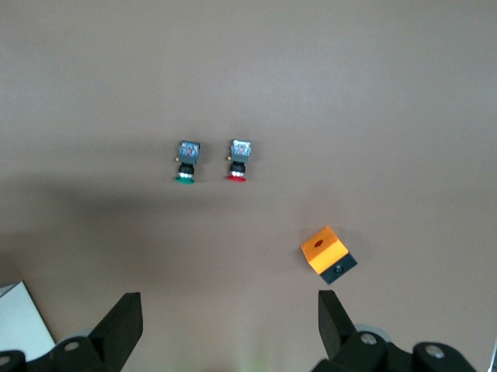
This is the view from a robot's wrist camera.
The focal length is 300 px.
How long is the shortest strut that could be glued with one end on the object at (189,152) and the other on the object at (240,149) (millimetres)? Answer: Roughly 56 mm.
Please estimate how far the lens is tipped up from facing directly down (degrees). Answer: Roughly 14 degrees.
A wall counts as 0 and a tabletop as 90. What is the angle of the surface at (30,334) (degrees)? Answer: Roughly 2 degrees.
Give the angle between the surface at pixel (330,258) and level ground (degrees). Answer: Roughly 5 degrees.
